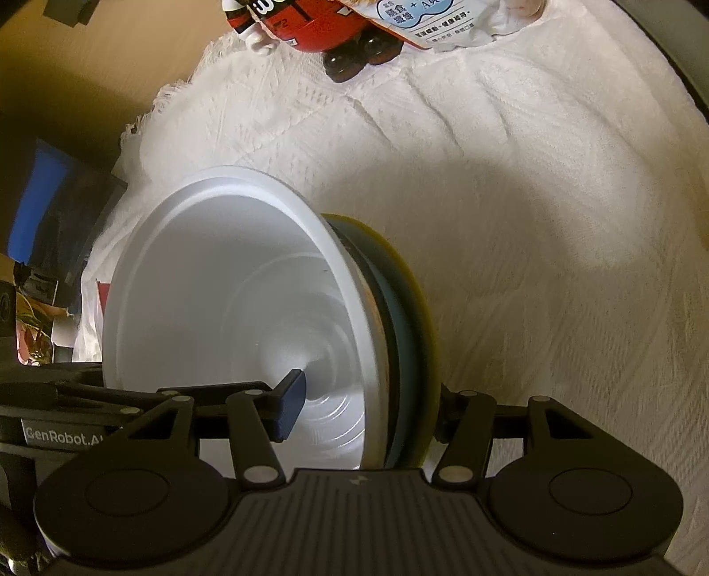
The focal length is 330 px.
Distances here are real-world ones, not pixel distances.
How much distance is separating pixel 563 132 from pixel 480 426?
0.171 metres

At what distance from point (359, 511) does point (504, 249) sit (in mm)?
151

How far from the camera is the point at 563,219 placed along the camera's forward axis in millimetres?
142

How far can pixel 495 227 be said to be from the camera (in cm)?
16.6

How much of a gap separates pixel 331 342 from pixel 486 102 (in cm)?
18.3

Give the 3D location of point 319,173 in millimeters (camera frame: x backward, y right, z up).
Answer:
(-264, -31, 105)

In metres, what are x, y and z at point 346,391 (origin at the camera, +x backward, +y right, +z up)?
(-0.144, -0.004, -0.042)

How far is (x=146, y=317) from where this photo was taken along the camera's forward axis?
128 mm

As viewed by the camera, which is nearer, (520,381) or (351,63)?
(520,381)

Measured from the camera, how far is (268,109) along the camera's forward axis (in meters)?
0.333

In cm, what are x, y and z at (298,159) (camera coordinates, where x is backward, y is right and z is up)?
(-28.7, -5.3, 12.8)

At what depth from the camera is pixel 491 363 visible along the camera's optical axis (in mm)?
153

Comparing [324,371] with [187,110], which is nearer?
[324,371]

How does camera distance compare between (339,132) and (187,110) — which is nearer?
(339,132)

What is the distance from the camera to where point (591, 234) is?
13.1 cm

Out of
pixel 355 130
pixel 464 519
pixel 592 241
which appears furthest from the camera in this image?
pixel 355 130

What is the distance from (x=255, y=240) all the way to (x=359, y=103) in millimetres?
202

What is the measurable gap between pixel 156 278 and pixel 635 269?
218 millimetres

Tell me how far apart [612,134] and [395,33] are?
0.189 metres

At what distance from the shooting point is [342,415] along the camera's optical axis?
0.145 m

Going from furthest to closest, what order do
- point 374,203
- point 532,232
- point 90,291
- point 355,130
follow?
point 90,291, point 355,130, point 374,203, point 532,232

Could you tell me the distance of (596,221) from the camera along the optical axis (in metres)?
0.130

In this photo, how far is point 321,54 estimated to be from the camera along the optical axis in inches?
10.89
